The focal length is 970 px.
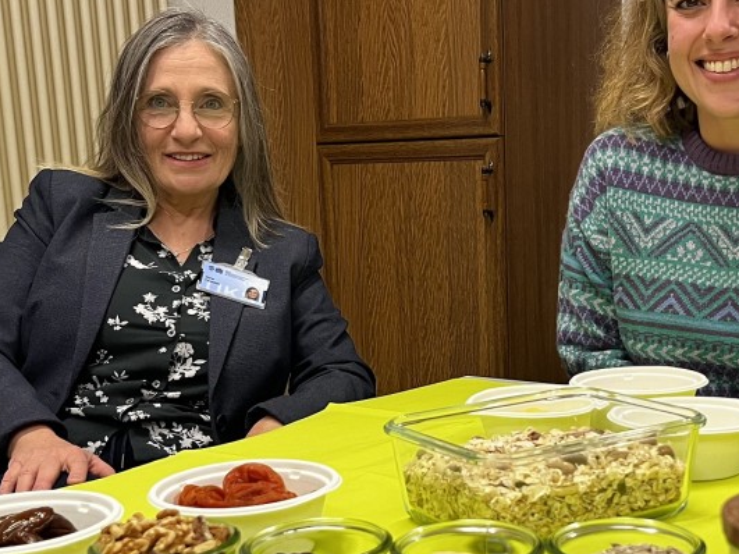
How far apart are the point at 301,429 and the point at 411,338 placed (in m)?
1.93

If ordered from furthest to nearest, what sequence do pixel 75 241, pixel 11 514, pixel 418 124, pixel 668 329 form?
pixel 418 124
pixel 75 241
pixel 668 329
pixel 11 514

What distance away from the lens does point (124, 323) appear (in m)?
1.78

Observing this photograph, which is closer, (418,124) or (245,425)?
(245,425)

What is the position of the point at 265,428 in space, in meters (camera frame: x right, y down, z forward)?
(-0.16, 0.24, 1.57)

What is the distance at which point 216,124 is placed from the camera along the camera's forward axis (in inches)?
73.4

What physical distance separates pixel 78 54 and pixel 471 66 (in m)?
1.29

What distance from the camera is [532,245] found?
3141 millimetres

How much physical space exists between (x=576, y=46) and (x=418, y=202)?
0.75 m

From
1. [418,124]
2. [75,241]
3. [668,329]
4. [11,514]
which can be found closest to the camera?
[11,514]

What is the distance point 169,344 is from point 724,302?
96 cm

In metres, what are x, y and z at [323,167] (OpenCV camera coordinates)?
(-0.16, -0.39, 3.47)

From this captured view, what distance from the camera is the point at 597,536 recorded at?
706mm

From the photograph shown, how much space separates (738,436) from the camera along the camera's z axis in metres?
1.00

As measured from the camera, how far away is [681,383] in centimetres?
120

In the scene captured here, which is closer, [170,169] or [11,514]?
[11,514]

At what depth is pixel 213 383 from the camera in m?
1.76

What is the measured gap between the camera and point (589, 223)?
1.68 meters

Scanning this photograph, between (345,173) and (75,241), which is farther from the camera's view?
(345,173)

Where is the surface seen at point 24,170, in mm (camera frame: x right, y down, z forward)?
(-1074, -337, 3205)

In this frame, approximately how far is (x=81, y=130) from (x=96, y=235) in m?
1.63

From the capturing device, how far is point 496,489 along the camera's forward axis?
85cm

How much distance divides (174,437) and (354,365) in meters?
0.34
